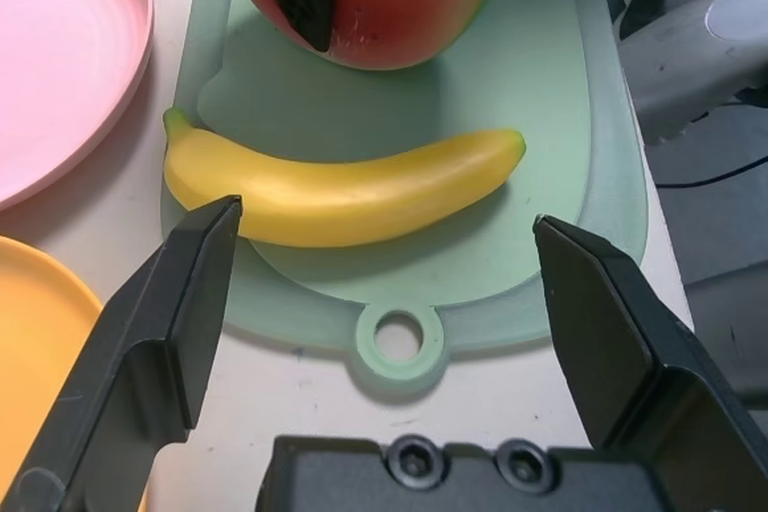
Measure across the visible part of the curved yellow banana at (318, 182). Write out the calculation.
Actual size ~ 12.5 cm
Edge pixels: (165, 173), (487, 193)
Size in the image = sqrt((487 - 165)**2 + (193 - 173)**2) = 323 px
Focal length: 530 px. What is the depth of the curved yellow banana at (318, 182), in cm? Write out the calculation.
Distance = focal length * actual size / size in the image = 530 * 12.5 / 323 = 20.5 cm
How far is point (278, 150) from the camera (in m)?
0.231
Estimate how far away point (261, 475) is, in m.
0.187
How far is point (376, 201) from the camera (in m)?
0.192
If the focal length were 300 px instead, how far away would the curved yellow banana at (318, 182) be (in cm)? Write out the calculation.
Distance = focal length * actual size / size in the image = 300 * 12.5 / 323 = 11.6 cm
